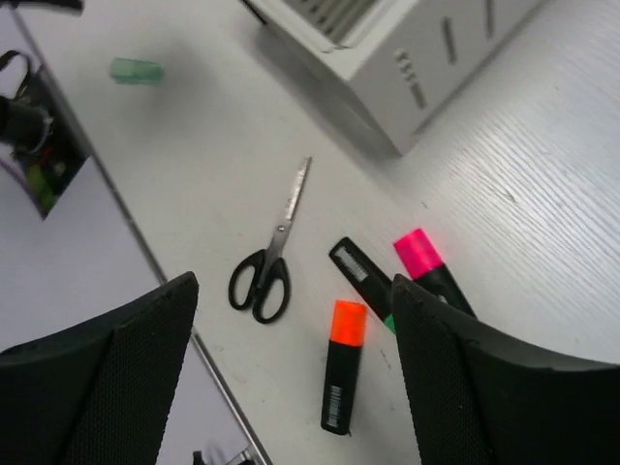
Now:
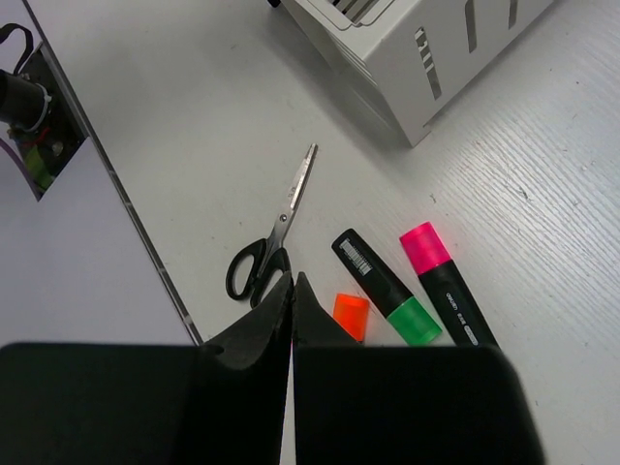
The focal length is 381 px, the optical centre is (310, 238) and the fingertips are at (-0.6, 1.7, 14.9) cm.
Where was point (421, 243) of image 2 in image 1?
[415, 248]
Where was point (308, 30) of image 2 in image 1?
[295, 50]
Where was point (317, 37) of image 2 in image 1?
[304, 56]
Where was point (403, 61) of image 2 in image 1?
[386, 79]
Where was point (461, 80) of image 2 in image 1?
[444, 91]
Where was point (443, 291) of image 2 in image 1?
[437, 293]
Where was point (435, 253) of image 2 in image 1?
[428, 257]
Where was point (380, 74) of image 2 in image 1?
[364, 92]
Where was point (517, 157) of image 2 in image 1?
[503, 162]
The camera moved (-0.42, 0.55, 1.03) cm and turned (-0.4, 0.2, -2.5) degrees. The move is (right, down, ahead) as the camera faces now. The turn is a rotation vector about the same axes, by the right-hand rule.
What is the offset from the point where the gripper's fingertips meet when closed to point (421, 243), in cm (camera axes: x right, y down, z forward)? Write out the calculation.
Match in image 1: (415, 248)
Lens distortion: small
Corrected for the turn = (415, 248) rotated by (0.4, -0.2, 2.5) degrees = (413, 250)
Disparity in x = 413 - 421 = -8 px, too small to triangulate
Depth by eye ≈ 27.6 cm
Right of the camera = (x - centre x) · depth / focal length = (421 - 310) · 27.6 / 381 = 8.0 cm
Down from the camera = (y - centre y) · depth / focal length = (243 - 238) · 27.6 / 381 = 0.4 cm
From the fingertips = (right, down, depth) - fingertips = (8.0, 0.4, 27.6) - (-0.6, 1.7, 14.9) = (8.6, -1.3, 12.7) cm
Between the fingers? no
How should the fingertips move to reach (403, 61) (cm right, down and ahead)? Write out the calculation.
Match in image 1: (386, 79)
Lens distortion: small
Corrected for the turn = (386, 79) rotated by (0.4, -0.2, 2.5) degrees = (392, 79)
Disparity in y = 79 - 61 = 18 px
Pixels from centre = 79 - 238 = -159 px
Depth = (focal length · move down - pixels from centre · move ahead) / disparity = (381 · 0.55 - (-159) · 1.03) / 18 = (209.55 - (-163.77)) / 18 = 373.32 / 18 = 20.7 cm
Right of the camera = (x - centre x) · depth / focal length = (403 - 310) · 20.7 / 381 = 5.1 cm
Down from the camera = (y - centre y) · depth / focal length = (61 - 238) · 20.7 / 381 = -9.6 cm
From the fingertips = (right, down, depth) - fingertips = (5.1, -9.6, 20.7) - (-0.6, 1.7, 14.9) = (5.7, -11.3, 5.8) cm
Between the fingers? no
